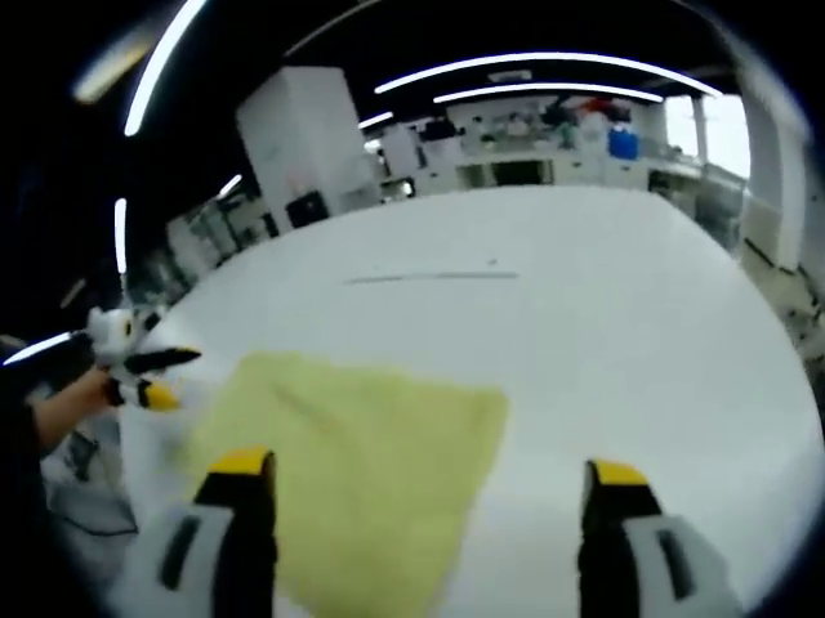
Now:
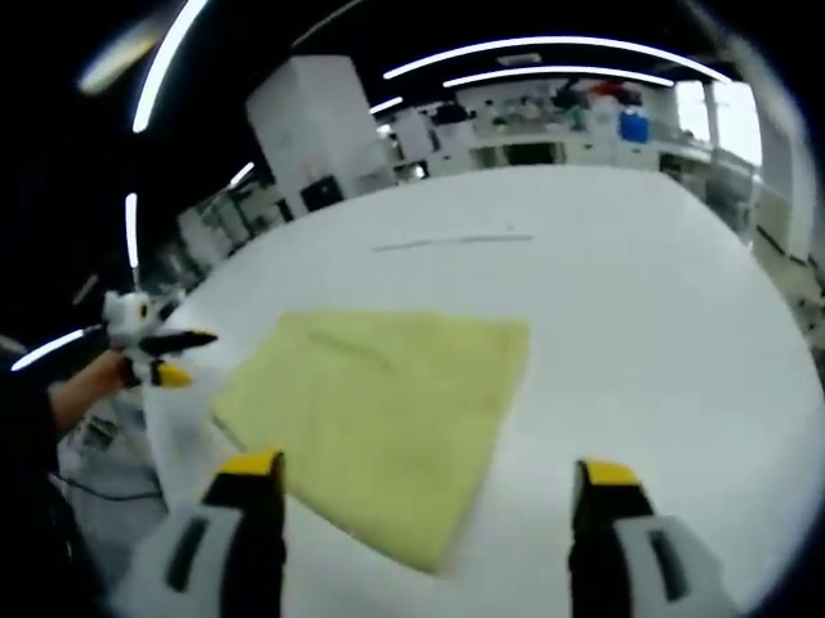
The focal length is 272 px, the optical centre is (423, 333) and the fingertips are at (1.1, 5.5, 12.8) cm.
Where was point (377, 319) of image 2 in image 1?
[342, 376]
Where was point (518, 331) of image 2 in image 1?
[495, 402]
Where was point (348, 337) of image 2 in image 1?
[313, 396]
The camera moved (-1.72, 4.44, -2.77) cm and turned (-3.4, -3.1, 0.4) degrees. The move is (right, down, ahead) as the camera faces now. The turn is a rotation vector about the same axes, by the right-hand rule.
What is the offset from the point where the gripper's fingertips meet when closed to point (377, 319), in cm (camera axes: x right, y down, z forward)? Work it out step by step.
In image 1: (342, 376)
Lens distortion: small
Without the rotation = (342, 376) rotated by (3.4, 3.1, -0.4) degrees = (359, 360)
Parallax in y = 360 − 319 = 41 px
Pixels from centre = 360 − 333 = 27 px
Depth = (focal length × move down − pixels from centre × move ahead) ÷ parallax = (272 × 4.44 − 27 × (-2.77)) ÷ 41 = (1207.68 − (-74.79)) ÷ 41 = 1282.47 ÷ 41 = 31.3 cm
Right of the camera ≈ -5.5 cm
Down from the camera ≈ -1.6 cm
From the fingertips = (right, down, depth) − fingertips = (-5.5, -1.6, 31.3) − (1.1, 5.5, 12.8) = (-6.6, -7.1, 18.5) cm
Would the fingertips close on that exact spot? no
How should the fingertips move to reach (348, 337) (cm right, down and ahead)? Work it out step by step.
In image 1: (313, 396)
Lens distortion: too large to triangulate
Estimated depth ≈ 30.3 cm
Right of the camera ≈ -8.6 cm
Down from the camera ≈ 0.5 cm
From the fingertips = (right, down, depth) − fingertips = (-8.6, 0.5, 30.3) − (1.1, 5.5, 12.8) = (-9.7, -5.0, 17.5) cm
Would the fingertips close on that exact spot? no
